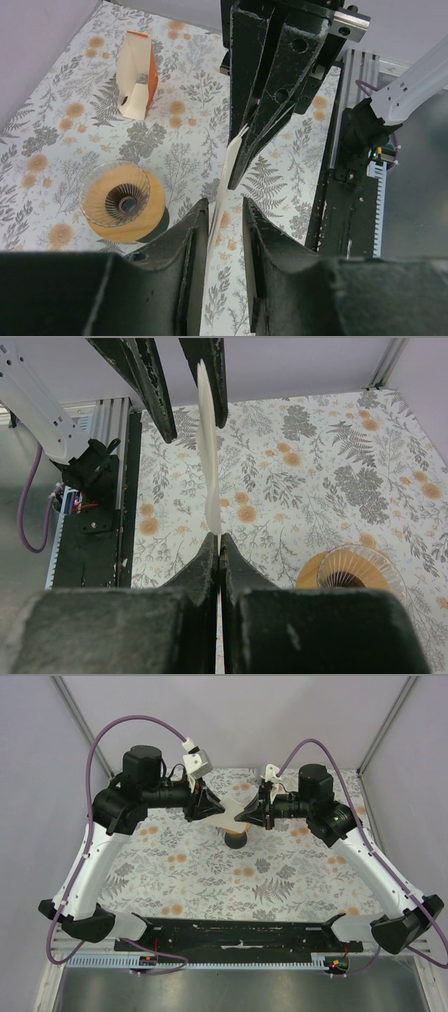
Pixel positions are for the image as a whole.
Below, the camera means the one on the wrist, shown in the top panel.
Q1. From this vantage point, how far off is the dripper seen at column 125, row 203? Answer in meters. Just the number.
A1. 0.433

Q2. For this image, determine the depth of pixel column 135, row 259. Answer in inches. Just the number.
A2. 2.8

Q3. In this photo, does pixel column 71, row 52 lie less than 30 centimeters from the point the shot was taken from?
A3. no

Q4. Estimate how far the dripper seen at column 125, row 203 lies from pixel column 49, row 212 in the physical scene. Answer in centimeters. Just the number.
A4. 23.2

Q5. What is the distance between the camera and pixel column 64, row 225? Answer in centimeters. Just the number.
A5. 54.0

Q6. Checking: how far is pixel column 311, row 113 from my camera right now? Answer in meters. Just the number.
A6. 0.677

